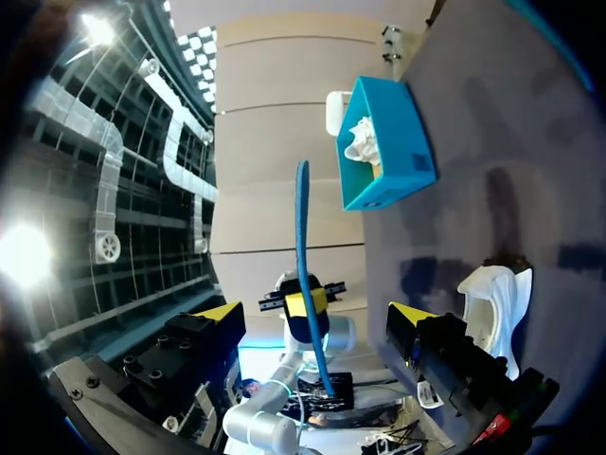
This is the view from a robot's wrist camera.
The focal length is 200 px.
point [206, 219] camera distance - 5182 mm
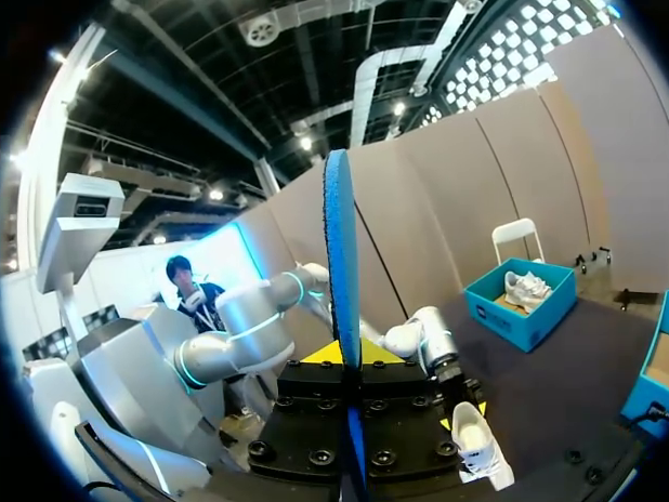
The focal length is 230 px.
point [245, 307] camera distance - 426 mm
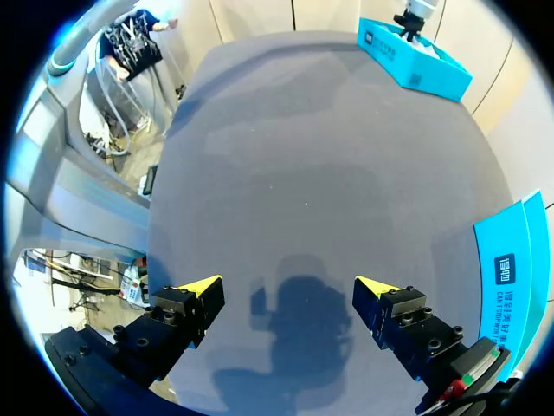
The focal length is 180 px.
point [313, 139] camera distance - 304 mm
